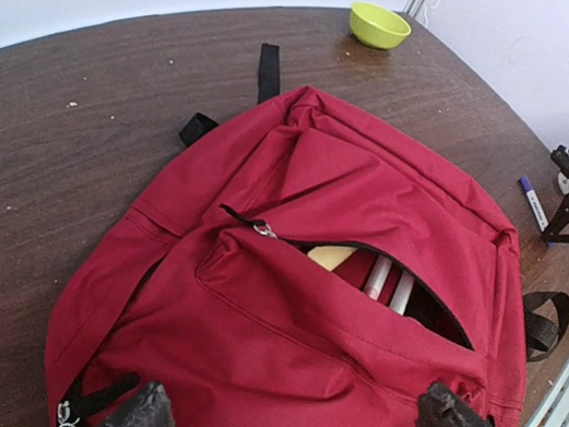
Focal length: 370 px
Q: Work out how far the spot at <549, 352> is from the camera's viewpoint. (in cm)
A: 29.5 centimeters
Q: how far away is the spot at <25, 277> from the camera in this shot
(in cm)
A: 23.9 centimeters
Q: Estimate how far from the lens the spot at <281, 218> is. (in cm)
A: 26.3 centimeters
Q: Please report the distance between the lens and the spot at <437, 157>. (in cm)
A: 34.9 centimeters
